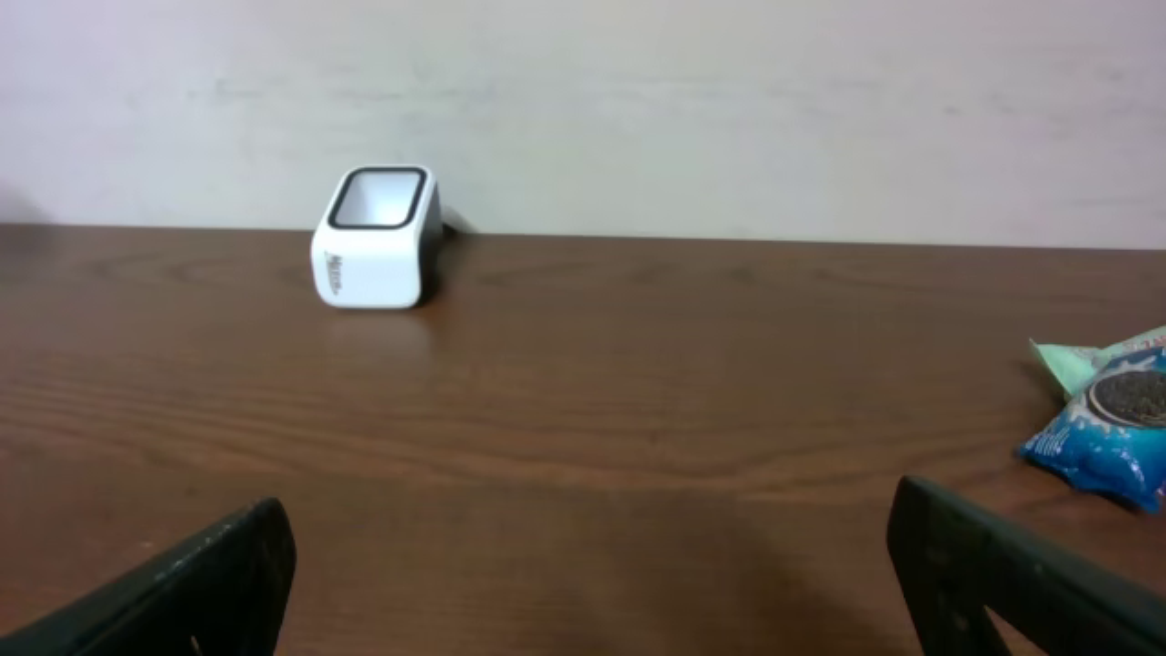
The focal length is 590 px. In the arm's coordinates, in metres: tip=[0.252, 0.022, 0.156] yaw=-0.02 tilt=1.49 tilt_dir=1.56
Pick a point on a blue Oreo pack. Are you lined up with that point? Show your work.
Blue Oreo pack: pixel (1099, 445)
Spot straight below the gripper: below the image
Gap right in the image ≈ 0.274 m
Gap up in the image ≈ 0.177 m
Image right, in the arm's axes = (cos(yaw), sin(yaw)) = (cos(-0.02), sin(-0.02)) = (1.000, -0.020)
Image up, in the arm's axes = (-sin(yaw), cos(yaw)) = (0.020, 1.000)
Move = gap right × image right + gap up × image up = 0.274 × (1.000, -0.020) + 0.177 × (0.020, 1.000) = (0.278, 0.172) m
Goal = tip + move = (0.252, 0.022) + (0.278, 0.172) = (0.530, 0.194) m
Length of the move = √(0.278² + 0.172²) = 0.327 m
Lined up (within 0.02 m)? 0.327 ≥ 0.02, so no
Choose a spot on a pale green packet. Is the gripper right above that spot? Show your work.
Pale green packet: pixel (1075, 363)
Spot straight below the gripper: below the image
Gap right in the image ≈ 0.314 m
Gap up in the image ≈ 0.251 m
Image right, in the arm's axes = (cos(yaw), sin(yaw)) = (cos(-0.02), sin(-0.02)) = (1.000, -0.020)
Image up, in the arm's axes = (-sin(yaw), cos(yaw)) = (0.020, 1.000)
Move = gap right × image right + gap up × image up = 0.314 × (1.000, -0.020) + 0.251 × (0.020, 1.000) = (0.319, 0.245) m
Goal = tip + move = (0.252, 0.022) + (0.319, 0.245) = (0.571, 0.267) m
Length of the move = √(0.319² + 0.245²) = 0.402 m
Lined up (within 0.02 m)? 0.402 ≥ 0.02, so no
